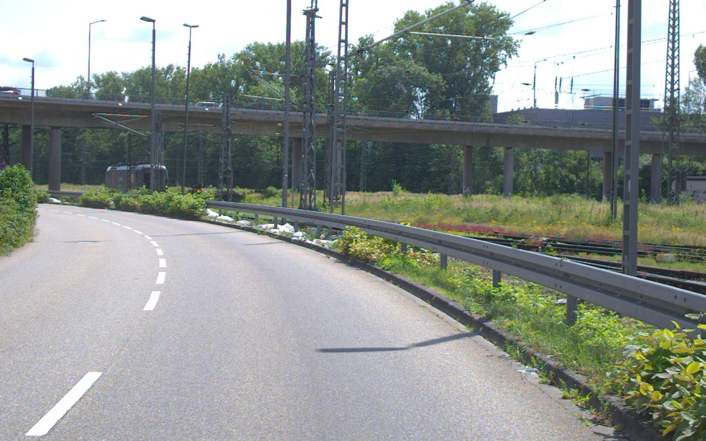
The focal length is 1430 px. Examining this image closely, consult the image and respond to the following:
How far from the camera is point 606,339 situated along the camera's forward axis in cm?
1228

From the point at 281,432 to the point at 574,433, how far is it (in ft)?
5.98

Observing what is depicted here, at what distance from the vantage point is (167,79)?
250 feet

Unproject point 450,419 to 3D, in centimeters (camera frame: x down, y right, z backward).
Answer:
(131, 64, -946)

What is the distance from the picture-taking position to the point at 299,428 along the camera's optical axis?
903cm

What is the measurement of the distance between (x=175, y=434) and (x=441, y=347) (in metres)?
5.13

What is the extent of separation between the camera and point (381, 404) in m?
9.99

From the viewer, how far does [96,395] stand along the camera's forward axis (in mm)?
10472

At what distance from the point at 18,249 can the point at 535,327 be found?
19.3 meters

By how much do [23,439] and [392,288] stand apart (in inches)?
478

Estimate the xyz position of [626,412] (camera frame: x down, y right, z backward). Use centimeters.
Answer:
(120, 172, -897)

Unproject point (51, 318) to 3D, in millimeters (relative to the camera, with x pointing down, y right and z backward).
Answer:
(1102, -3417, -16208)

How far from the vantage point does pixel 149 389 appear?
10.7m

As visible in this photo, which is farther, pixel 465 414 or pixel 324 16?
pixel 324 16

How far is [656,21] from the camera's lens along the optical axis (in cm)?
1874

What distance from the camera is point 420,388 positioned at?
426 inches

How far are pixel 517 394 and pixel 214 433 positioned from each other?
266 centimetres

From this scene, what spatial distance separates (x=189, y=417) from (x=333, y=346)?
14.1 feet

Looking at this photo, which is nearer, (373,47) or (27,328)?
(27,328)

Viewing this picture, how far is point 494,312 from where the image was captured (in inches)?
611

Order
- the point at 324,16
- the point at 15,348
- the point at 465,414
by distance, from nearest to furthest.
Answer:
the point at 465,414 → the point at 15,348 → the point at 324,16

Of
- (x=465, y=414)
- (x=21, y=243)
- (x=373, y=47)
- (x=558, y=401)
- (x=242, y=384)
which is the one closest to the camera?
(x=465, y=414)

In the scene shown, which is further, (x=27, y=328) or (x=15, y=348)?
(x=27, y=328)
